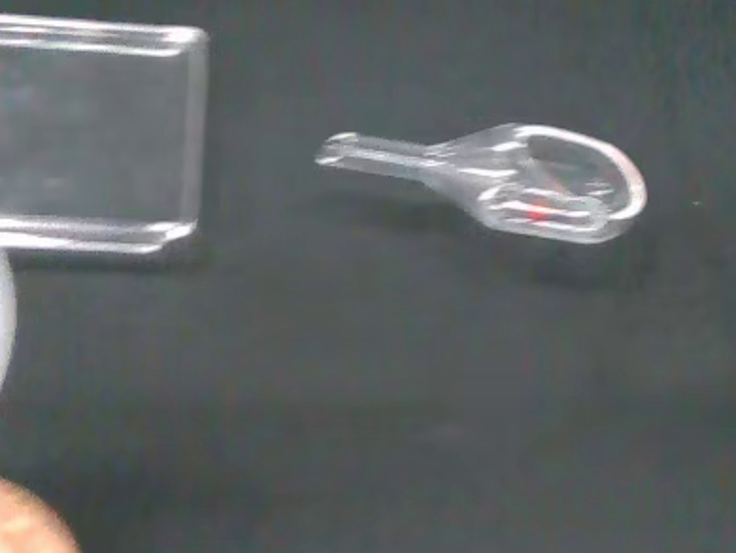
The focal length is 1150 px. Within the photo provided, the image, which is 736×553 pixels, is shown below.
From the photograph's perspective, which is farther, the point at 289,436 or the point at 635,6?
the point at 635,6

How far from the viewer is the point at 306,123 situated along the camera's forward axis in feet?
1.368

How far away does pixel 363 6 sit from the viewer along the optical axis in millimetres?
457

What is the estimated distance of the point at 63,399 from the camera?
341 millimetres

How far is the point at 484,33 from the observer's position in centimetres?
45.5

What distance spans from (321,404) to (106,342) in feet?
0.224

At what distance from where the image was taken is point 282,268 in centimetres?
37.7

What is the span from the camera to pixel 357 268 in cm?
37.9

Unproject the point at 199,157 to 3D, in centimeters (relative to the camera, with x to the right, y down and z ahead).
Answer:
(-5.8, -4.1, 40.2)

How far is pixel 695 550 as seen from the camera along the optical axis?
32.9 centimetres

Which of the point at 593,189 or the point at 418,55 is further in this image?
the point at 418,55

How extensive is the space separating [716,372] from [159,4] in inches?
9.68

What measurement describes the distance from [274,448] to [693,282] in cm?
15.5

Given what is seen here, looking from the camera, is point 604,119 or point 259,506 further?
point 604,119

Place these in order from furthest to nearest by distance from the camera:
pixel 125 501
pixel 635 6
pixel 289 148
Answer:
pixel 635 6 → pixel 289 148 → pixel 125 501

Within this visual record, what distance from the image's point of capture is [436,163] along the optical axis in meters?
0.394

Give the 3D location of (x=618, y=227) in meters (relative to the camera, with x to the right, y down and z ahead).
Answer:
(0.086, -0.017, 0.393)

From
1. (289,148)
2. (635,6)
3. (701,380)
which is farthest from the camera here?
(635,6)

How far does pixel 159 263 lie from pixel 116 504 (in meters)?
0.085

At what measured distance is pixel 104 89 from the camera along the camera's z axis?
0.416 meters

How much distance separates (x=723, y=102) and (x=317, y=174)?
0.532 feet

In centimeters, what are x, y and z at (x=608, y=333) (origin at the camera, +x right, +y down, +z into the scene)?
(7.8, 1.8, 37.3)

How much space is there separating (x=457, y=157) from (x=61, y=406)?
0.154 meters
